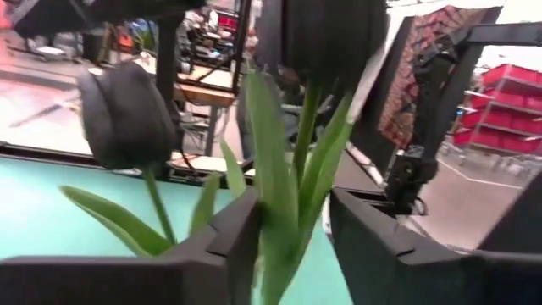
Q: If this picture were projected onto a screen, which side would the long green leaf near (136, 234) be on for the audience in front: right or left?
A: left
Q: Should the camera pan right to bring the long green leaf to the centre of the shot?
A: no
